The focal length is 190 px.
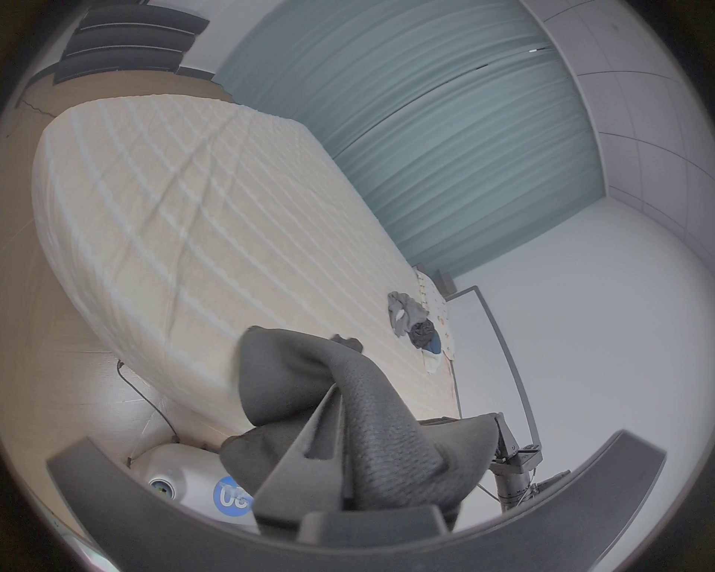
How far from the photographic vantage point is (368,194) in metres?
1.61

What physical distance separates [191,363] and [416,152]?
1800 millimetres

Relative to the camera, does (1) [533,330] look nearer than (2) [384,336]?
No

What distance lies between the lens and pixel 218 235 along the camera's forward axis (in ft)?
1.03

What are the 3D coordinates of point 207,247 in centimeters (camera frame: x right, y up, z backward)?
(-26.9, 7.0, -29.0)

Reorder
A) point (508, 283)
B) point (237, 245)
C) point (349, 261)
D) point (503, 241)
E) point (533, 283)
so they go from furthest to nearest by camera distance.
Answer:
point (503, 241), point (508, 283), point (533, 283), point (349, 261), point (237, 245)

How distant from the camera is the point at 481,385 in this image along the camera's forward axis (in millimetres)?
1048

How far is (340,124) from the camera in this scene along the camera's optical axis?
50.45 inches

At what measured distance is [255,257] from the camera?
1.231 feet

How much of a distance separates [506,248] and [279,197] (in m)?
2.18

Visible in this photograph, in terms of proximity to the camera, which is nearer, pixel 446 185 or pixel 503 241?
pixel 446 185

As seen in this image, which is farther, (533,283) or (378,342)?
(533,283)

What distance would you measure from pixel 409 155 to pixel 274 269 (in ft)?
5.04

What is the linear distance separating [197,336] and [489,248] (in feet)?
7.47

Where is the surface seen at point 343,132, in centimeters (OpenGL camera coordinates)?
(-11.4, 125.9, -131.7)

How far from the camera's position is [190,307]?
231 mm

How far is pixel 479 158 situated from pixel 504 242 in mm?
910

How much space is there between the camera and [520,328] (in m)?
1.13

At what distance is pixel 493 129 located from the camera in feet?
3.60

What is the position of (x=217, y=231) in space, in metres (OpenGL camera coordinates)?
(-0.272, 0.106, -0.317)

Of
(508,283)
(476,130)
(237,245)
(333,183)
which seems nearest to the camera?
(237,245)

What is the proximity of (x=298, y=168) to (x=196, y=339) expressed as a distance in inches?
29.87

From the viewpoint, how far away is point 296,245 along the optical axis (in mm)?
503
